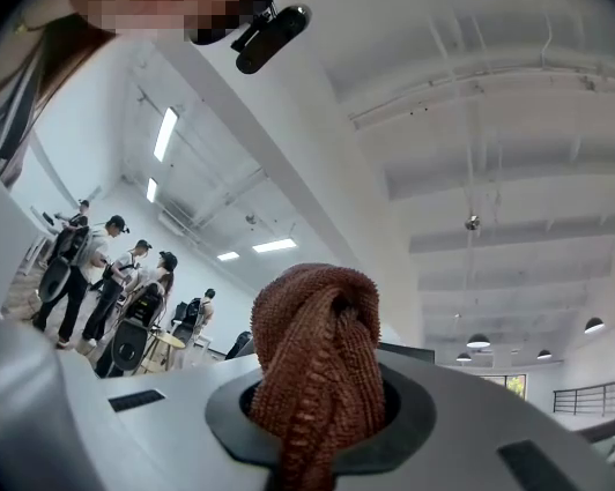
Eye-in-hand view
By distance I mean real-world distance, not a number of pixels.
<question>Between the point at (444,232) and the point at (345,165), how far is it?</question>
<answer>About 2.63 meters</answer>
<question>How far does the camera sit from the point at (271,164)?</question>
<answer>About 1.15 meters</answer>
<question>Is distance camera to the point at (234,297) smaller than 3 meters?</question>
<answer>Nope</answer>
<question>the depth at the point at (345,165)?</question>
<answer>About 1.67 meters</answer>
<question>Range to the point at (444,232)?</question>
<answer>About 2.84 meters</answer>
<question>Along the viewing direction, how far away is the point at (236,157)?</question>
<answer>About 3.11 meters</answer>
<question>Okay, the point at (226,245) versus the point at (404,173): which one's closer to the camera?</question>
<answer>The point at (404,173)</answer>
